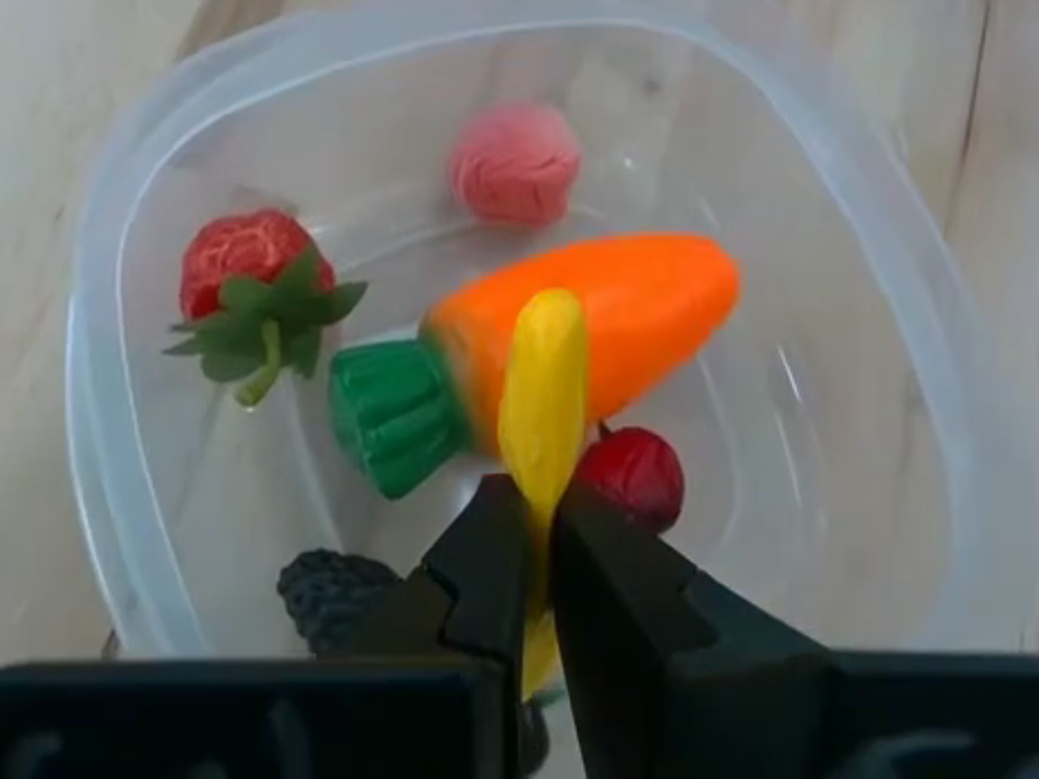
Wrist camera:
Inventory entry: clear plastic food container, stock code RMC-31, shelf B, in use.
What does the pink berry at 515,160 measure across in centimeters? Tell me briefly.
Just about 3.2 cm.
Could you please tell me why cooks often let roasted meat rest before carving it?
Resting helps the meat hold on to more of its juices when it is cut.
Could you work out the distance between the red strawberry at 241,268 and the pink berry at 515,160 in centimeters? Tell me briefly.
7.0 cm
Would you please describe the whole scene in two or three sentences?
A clear plastic container sits on a pale wooden surface, holding several toy fruits and vegetables, including a carrot, a strawberry, a pink ball-shaped item and a dark bumpy berry. A black gripper reaches in from the bottom of the view, with a slender yellow item between its fingers.
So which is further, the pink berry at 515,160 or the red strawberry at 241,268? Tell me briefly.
The pink berry lies farther out.
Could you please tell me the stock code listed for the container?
RMC-31
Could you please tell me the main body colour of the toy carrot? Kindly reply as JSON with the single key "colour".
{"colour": "orange"}
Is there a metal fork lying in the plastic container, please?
No, no fork is visible.
